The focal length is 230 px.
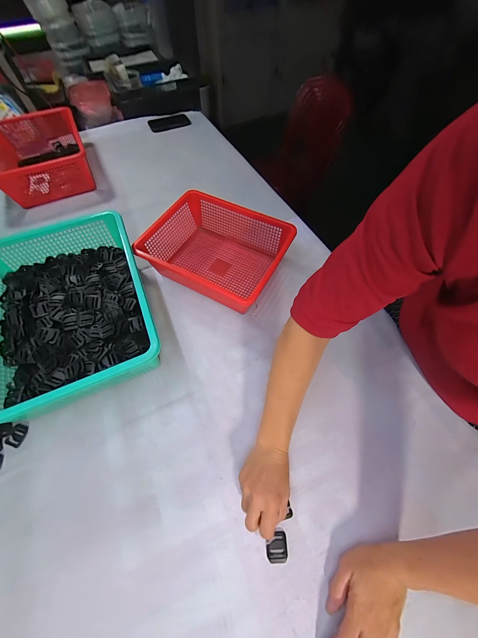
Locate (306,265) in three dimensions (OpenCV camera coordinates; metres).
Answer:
(0.174, -0.137, 0.591)

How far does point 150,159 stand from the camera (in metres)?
0.82

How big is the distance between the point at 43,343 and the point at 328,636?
613mm

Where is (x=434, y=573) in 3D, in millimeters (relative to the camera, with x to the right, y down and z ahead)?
(226, 294, 265)

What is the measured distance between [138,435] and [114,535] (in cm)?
13.8

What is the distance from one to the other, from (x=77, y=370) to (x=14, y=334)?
16.3 cm

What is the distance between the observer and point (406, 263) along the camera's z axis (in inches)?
7.76

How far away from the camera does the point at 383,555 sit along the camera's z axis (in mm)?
302

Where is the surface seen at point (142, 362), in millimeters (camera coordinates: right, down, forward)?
(-147, 66, 351)

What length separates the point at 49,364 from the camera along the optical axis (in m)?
0.41

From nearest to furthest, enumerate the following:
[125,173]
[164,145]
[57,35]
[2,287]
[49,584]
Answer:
[49,584]
[2,287]
[125,173]
[164,145]
[57,35]

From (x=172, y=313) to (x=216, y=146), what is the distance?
687 mm

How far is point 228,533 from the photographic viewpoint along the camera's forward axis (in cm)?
35.0

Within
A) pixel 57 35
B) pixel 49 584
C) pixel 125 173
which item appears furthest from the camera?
pixel 57 35

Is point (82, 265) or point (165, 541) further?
point (82, 265)

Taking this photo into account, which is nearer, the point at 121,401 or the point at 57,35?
the point at 121,401

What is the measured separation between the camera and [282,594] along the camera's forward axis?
1.047ft

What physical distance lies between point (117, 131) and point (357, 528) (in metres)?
1.33

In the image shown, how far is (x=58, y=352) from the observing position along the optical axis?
16.64 inches

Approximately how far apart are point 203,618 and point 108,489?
0.22m

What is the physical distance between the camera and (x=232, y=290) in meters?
0.56

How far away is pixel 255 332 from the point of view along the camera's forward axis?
0.51m

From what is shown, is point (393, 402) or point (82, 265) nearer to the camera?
point (393, 402)
